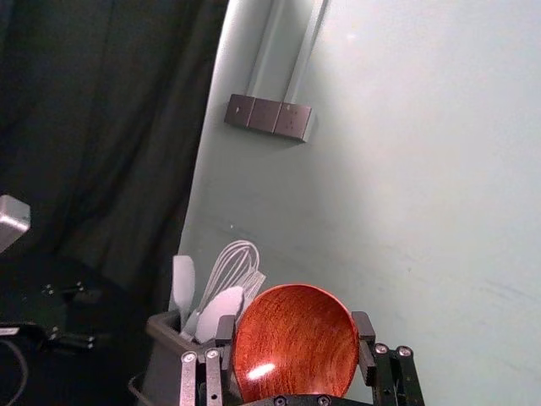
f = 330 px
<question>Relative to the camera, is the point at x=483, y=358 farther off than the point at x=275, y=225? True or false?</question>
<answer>False</answer>
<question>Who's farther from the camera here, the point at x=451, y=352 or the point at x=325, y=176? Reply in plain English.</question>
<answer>Checking the point at x=451, y=352 against the point at x=325, y=176, the farther from the camera turns out to be the point at x=325, y=176.</answer>
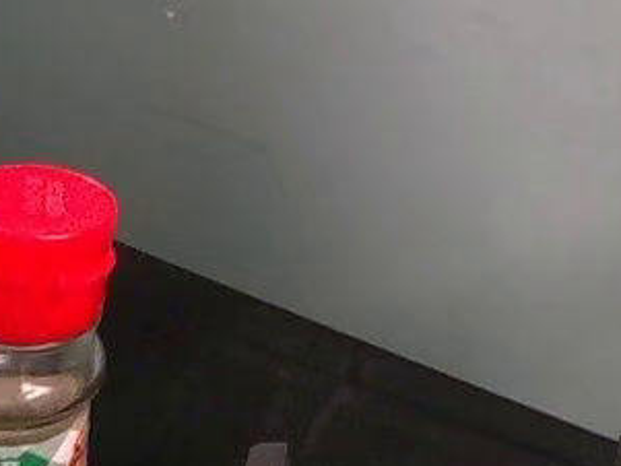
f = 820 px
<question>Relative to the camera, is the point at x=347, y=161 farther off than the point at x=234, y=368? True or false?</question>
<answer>True</answer>
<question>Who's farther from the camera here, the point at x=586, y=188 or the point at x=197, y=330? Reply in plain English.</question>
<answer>Checking the point at x=586, y=188 against the point at x=197, y=330, the farther from the camera turns out to be the point at x=586, y=188.</answer>
